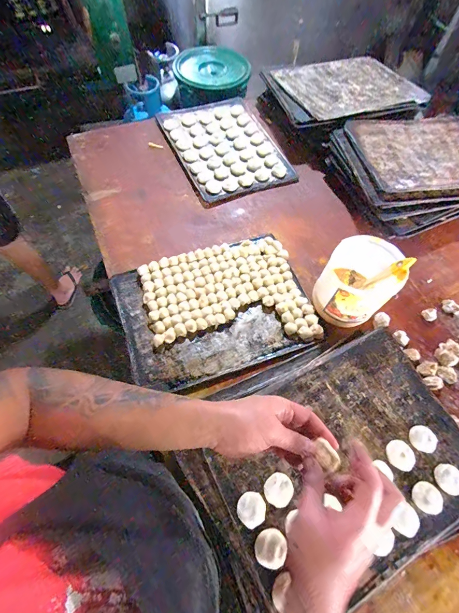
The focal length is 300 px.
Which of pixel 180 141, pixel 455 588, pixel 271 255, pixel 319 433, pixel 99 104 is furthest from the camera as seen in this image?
pixel 99 104

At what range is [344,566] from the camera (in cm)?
29.3

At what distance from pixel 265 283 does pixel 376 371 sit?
311 millimetres

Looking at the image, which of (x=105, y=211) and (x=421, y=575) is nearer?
(x=421, y=575)

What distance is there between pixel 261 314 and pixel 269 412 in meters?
0.363

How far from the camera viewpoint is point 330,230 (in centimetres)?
85.2

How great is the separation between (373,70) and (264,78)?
409 mm

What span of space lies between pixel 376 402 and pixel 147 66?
7.314 feet

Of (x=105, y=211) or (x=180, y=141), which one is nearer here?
(x=105, y=211)

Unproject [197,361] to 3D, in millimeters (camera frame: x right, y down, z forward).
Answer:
(-69, 120, 642)

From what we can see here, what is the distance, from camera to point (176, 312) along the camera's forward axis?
0.684 metres

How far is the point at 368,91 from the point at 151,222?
88.7cm

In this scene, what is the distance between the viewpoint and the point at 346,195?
0.851 m

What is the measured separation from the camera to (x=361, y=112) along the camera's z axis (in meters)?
0.918

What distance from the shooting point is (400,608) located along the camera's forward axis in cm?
48.3

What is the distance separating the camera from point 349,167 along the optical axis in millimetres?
863

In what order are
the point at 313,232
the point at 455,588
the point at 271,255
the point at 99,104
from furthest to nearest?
1. the point at 99,104
2. the point at 313,232
3. the point at 271,255
4. the point at 455,588

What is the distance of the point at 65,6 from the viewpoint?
4.509 feet

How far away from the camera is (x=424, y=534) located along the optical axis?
47.9cm

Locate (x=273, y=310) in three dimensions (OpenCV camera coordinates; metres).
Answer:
(0.106, 0.009, 0.704)

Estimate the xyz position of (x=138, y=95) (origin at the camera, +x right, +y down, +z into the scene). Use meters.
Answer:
(-0.497, -1.155, 1.614)

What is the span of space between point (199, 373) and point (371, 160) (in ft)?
2.508
